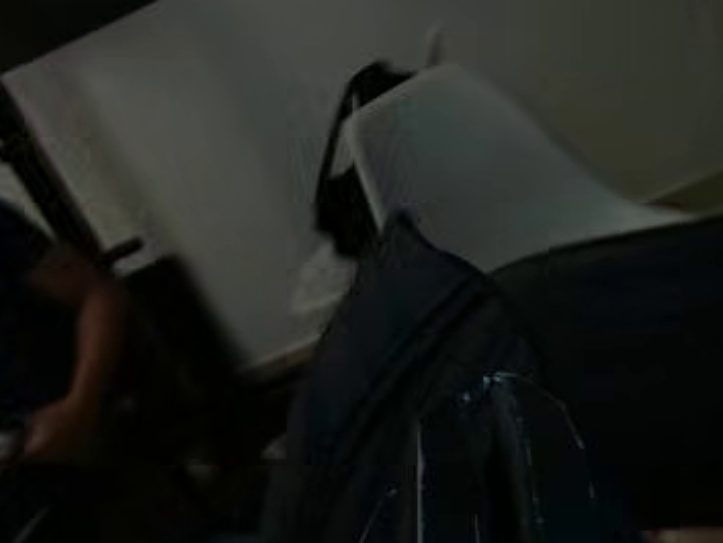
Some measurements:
<question>Depth check: which is nearer the camera, the spot at pixel column 365, row 117 or the spot at pixel column 611, row 513?</question>
<answer>I'd say the spot at pixel column 611, row 513.</answer>
<question>Depth check: which is nearer the camera, the spot at pixel column 427, row 523 or the spot at pixel column 89, row 396?</question>
<answer>I'd say the spot at pixel column 427, row 523.</answer>
<question>Depth check: which is nearer the camera, the spot at pixel column 617, row 291 or the spot at pixel column 541, row 521?</question>
<answer>I'd say the spot at pixel column 541, row 521.</answer>
